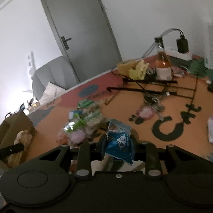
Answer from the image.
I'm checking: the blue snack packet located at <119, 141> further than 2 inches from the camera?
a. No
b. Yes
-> b
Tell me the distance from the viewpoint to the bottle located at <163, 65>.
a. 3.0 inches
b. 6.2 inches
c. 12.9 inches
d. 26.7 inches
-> c
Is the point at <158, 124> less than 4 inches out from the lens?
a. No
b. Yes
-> a
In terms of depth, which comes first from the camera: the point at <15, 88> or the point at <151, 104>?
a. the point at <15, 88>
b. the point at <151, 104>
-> b
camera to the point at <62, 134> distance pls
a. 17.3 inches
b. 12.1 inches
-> b
